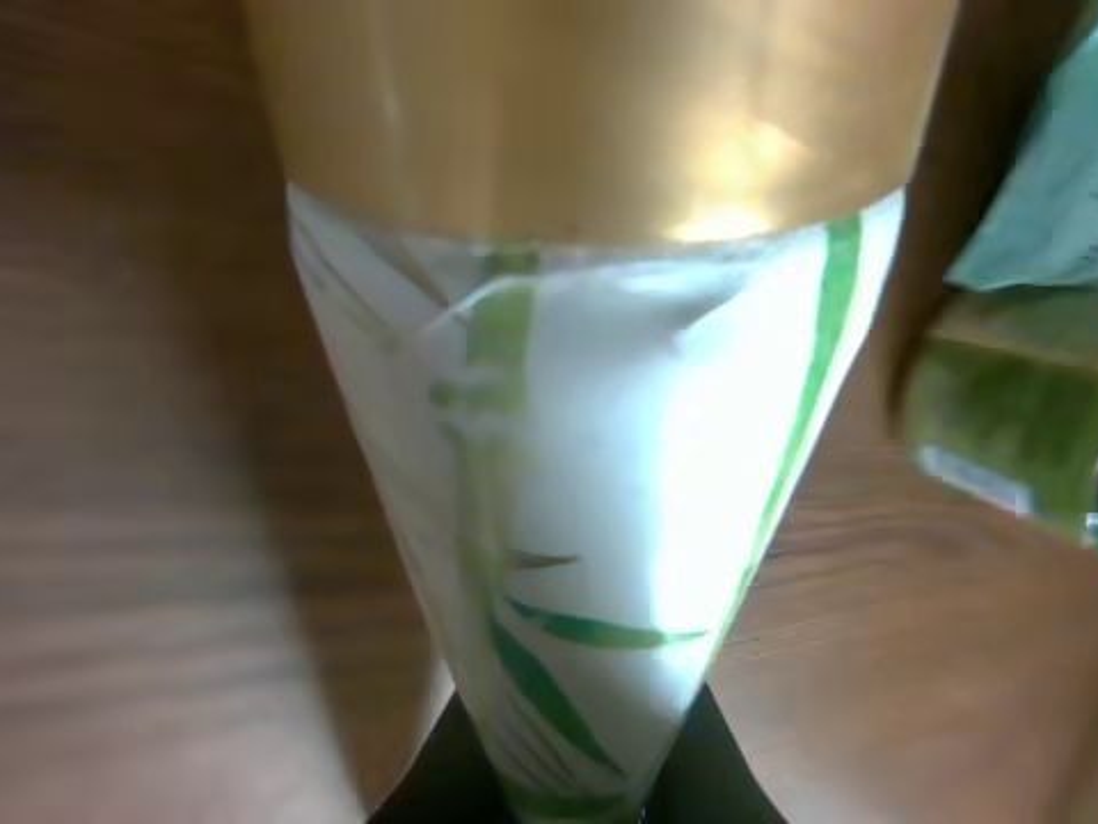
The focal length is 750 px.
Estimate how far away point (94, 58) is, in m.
0.095
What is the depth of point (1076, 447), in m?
0.180
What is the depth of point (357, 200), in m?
0.105
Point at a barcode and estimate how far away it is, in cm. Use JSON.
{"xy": [955, 470], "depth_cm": 21.7}
